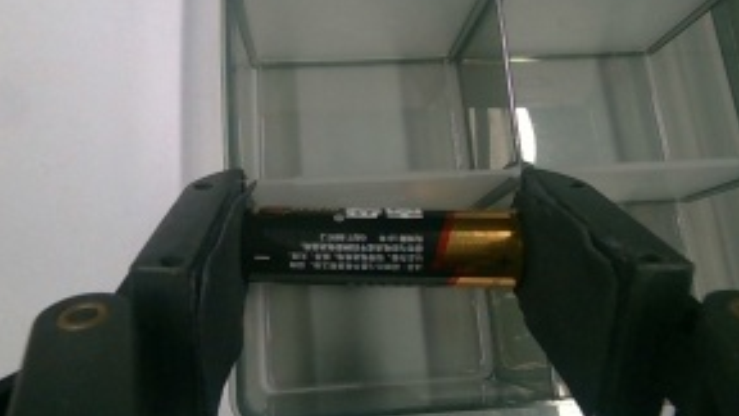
(1) I'd like to know the width of the battery at x=309, y=245. Answer in cm.
Solution: 1.1
(2) What does the battery at x=309, y=245 measure lengthwise in cm?
Solution: 4.2
